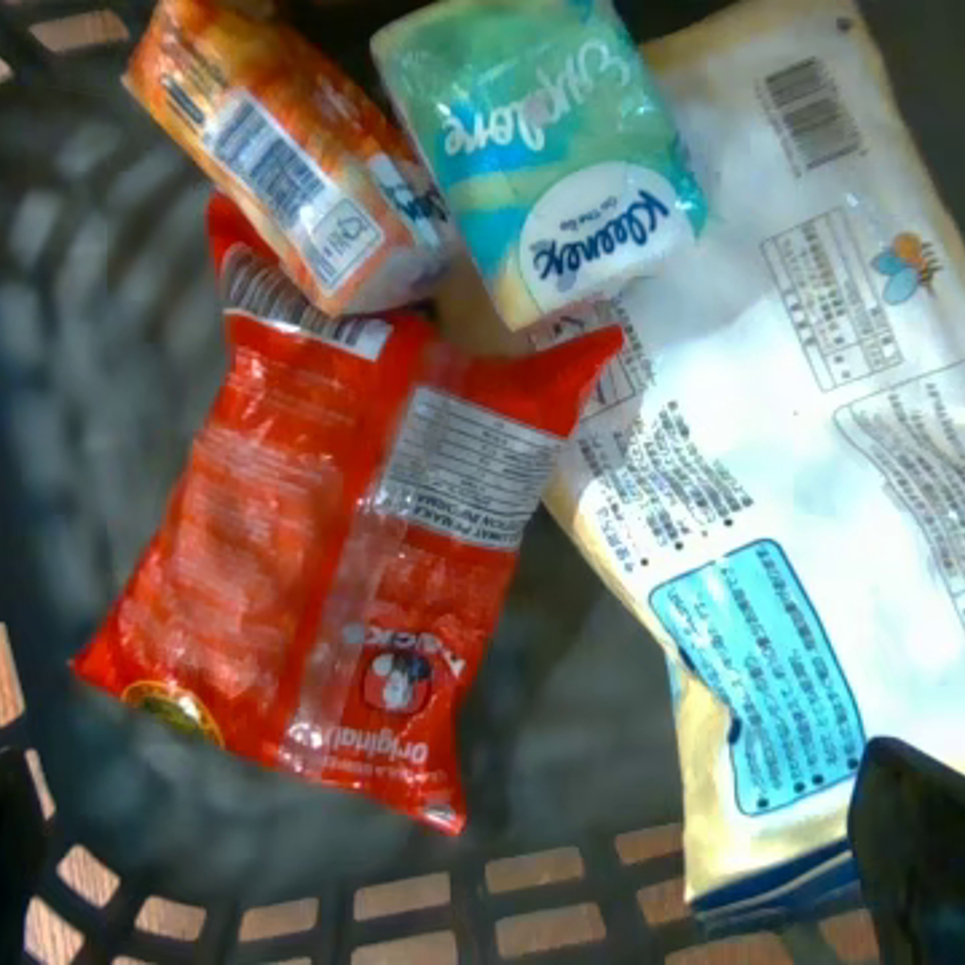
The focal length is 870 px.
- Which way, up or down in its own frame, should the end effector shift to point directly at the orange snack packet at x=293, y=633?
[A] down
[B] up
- A
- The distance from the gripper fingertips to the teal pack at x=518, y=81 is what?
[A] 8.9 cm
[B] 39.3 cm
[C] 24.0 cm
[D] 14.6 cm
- D
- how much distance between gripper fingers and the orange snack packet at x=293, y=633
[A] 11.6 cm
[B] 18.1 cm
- A
